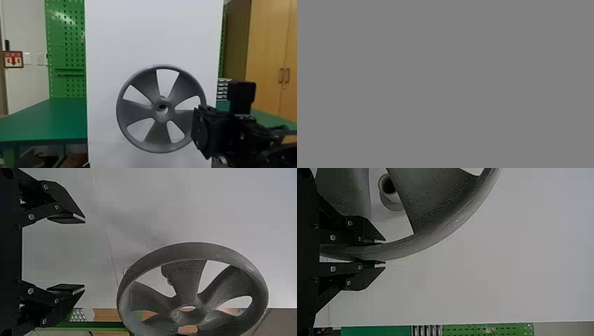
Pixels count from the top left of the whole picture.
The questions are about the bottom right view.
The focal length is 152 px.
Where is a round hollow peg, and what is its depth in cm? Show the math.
Pixel: (391, 197)
Endpoints: (380, 177), (395, 210)
Size in the image = √((395 − 380)² + (210 − 177)²) = 36 px
Real size ≈ 6.2 cm
Distance = focal length × real size ÷ size in the image = 152 × 6.2 ÷ 36 = 26.2 cm
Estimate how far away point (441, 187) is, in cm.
14.8
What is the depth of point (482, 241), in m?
0.37
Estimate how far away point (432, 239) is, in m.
0.13
